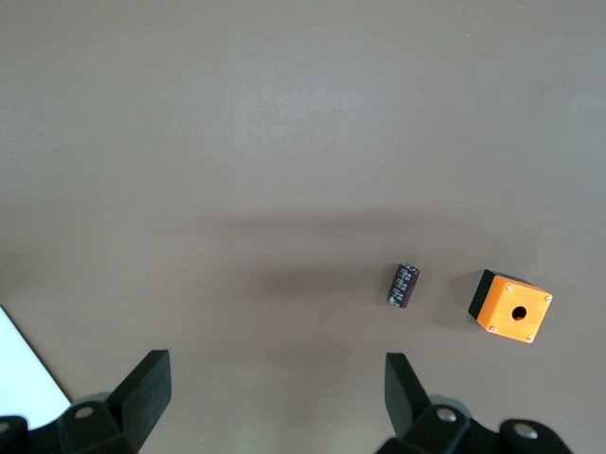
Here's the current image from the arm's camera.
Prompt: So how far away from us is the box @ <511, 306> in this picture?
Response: 51 cm

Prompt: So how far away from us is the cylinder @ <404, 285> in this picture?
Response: 54 cm

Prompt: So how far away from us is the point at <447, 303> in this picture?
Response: 58 cm

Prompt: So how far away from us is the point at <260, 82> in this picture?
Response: 51 cm

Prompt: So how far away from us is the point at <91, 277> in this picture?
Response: 57 cm

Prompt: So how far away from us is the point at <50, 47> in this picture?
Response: 51 cm

